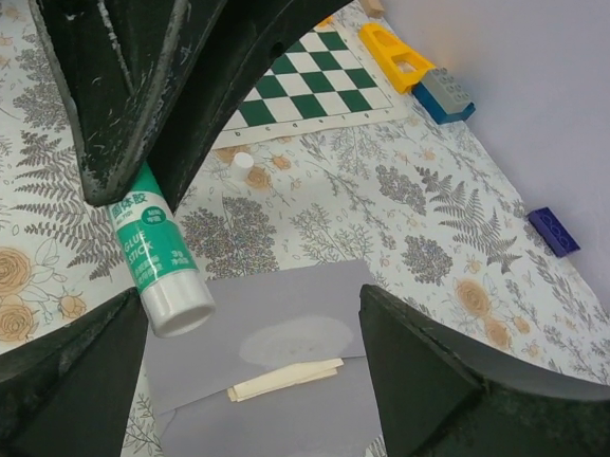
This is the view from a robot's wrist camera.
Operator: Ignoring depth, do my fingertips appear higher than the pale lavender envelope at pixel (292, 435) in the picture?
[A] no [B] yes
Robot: B
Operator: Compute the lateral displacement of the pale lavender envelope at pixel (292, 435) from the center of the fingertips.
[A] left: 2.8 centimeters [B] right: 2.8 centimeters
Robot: B
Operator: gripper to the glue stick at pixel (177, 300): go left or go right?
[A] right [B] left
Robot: B
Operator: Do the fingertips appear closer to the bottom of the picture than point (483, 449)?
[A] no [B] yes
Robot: A
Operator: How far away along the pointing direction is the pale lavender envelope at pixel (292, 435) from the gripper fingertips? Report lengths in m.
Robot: 0.022 meters
